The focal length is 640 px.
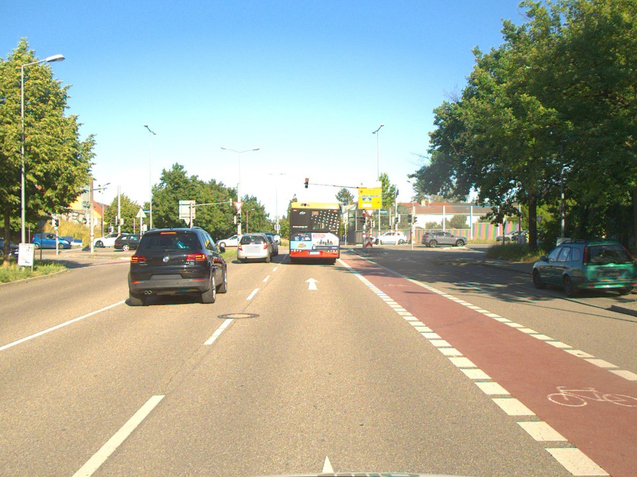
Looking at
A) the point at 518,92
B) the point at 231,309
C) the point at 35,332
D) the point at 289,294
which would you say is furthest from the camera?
the point at 518,92

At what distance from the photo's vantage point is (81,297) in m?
17.2

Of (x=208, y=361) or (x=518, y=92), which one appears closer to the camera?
(x=208, y=361)

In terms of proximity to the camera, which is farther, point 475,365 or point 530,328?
point 530,328

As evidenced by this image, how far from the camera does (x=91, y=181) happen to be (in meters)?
30.0

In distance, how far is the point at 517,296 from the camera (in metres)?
17.3

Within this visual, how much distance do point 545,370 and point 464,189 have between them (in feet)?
106

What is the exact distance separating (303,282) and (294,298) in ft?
18.0

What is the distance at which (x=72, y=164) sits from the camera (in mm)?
28309

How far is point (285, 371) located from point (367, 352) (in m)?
1.69

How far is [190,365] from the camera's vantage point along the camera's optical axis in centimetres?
771

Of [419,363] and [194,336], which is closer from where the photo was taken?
[419,363]

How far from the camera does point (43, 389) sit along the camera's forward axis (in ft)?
21.9

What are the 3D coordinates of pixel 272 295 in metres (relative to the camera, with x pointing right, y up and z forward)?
(-1.14, -1.37, 16.06)

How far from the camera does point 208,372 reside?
23.9 feet

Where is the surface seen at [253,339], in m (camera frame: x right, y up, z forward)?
(-0.96, -1.43, 9.55)

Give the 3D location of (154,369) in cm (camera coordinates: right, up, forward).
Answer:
(-190, -145, 749)

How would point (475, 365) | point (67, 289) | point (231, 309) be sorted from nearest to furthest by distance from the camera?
point (475, 365) < point (231, 309) < point (67, 289)

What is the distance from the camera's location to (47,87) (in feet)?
94.1

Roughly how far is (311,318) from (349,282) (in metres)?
9.39

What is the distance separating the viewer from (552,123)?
20.5m

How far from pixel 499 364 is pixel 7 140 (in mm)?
23846

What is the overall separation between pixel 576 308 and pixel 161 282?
9.11m
